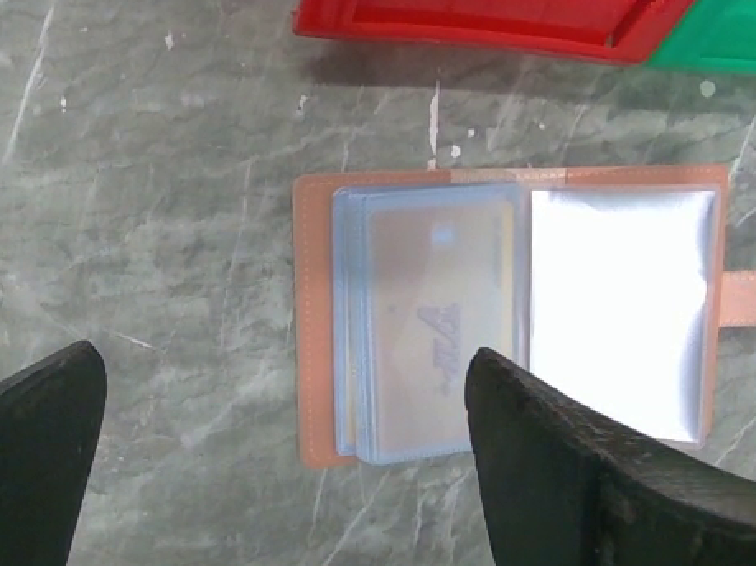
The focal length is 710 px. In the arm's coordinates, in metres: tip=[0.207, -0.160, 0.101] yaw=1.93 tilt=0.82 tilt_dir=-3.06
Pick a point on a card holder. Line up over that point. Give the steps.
Card holder: pixel (547, 264)
Going straight down, the gripper lands at: (212, 297)
Offset right in the image ≈ 0.118 m
Offset up in the image ≈ 0.011 m
Image right, in the arm's axes = (cos(yaw), sin(yaw)) = (cos(1.93), sin(1.93)) = (-0.352, 0.936)
Image up, in the arm's axes = (-sin(yaw), cos(yaw)) = (-0.936, -0.352)
Move = offset right · image right + offset up · image up = 0.118 · (-0.352, 0.936) + 0.011 · (-0.936, -0.352) = (-0.052, 0.107) m
New position = tip + move = (0.207, -0.160) + (-0.052, 0.107) = (0.155, -0.053) m
Distance to move = √((-0.052)² + 0.107²) = 0.119 m
Already lined up (within 0.02 m)? 0.119 ≥ 0.02, so no
